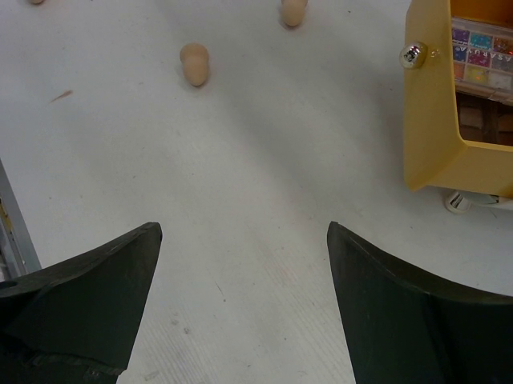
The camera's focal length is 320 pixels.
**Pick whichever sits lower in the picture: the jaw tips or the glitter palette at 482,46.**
the jaw tips

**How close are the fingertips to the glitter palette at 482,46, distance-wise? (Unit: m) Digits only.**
0.270

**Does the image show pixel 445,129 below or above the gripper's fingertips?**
above

